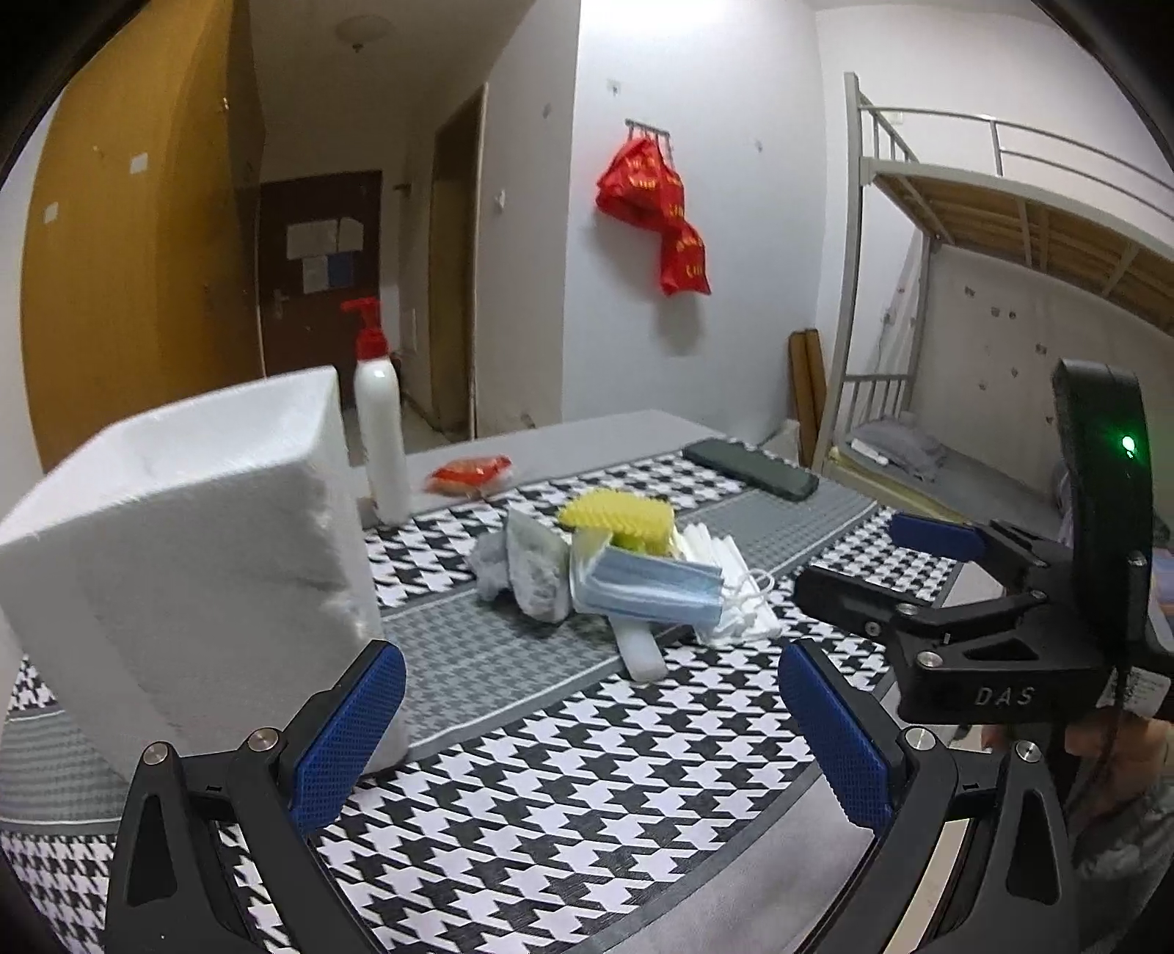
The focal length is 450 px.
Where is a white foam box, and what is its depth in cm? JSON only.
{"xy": [221, 637], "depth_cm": 11.3}
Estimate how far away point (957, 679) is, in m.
0.082
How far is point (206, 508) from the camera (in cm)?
9.7
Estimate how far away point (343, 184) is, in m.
2.471
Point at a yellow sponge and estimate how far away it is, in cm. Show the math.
Location: (642, 525)
Opposite edges: (567, 504), (671, 532)
Apparent size = √((671 - 567)² + (532 - 504)²) = 108 px
Actual size ≈ 7.2 cm
Distance from the camera = focal length · actual size / apparent size = 450 · 7.2 / 108 = 30.0 cm
